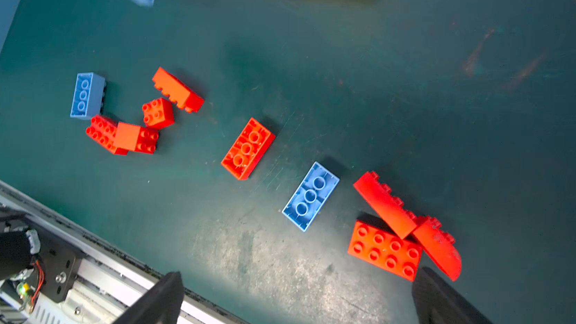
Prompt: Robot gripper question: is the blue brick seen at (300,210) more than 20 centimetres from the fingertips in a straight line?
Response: no

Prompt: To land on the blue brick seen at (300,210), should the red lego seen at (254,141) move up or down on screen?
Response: down

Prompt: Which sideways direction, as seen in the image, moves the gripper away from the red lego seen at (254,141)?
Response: right

